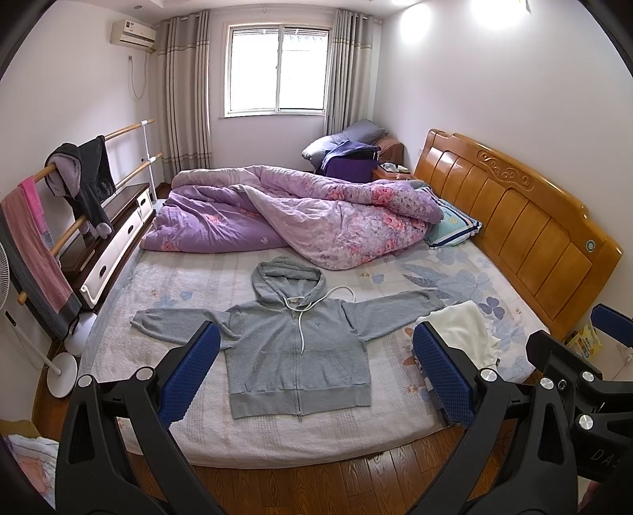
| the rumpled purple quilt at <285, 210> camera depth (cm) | 118.2 |
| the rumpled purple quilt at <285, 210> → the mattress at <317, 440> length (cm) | 99.3 |
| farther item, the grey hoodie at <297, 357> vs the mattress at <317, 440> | grey hoodie |
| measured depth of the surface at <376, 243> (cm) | 112.6 |
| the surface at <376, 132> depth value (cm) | 257.2 |
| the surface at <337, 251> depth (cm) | 111.4 |
